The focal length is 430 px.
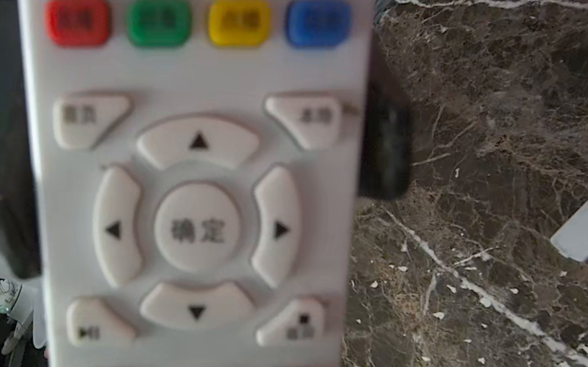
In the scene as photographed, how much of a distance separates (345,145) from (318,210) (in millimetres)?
11

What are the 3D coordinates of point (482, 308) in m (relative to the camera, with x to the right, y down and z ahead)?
(0.138, 0.091, 0.371)

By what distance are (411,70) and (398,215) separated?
0.180 meters

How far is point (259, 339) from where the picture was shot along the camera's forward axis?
74 millimetres

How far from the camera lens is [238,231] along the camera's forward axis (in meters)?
0.070

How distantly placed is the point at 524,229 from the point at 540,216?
0.54 inches

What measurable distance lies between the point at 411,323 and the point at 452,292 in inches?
1.64

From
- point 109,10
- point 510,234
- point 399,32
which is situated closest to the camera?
point 109,10

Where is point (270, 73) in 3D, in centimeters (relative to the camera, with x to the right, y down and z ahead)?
(-0.4, -1.6, 6.7)

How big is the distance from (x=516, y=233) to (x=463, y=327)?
0.263 feet

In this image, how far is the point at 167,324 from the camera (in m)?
0.069

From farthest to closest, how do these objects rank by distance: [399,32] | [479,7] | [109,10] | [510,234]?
1. [399,32]
2. [479,7]
3. [510,234]
4. [109,10]

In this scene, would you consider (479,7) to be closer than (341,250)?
No

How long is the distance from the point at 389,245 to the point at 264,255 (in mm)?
398

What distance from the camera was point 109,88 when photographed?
6.1 centimetres

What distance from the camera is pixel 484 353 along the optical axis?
1.162ft

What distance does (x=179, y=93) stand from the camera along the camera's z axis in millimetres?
64

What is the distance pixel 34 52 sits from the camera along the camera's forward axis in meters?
0.058

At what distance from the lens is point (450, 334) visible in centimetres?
37.6

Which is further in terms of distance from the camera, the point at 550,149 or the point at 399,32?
the point at 399,32

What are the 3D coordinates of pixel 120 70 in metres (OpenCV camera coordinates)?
(-0.026, -0.016, 0.061)

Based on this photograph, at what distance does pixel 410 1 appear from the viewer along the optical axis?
0.613 m
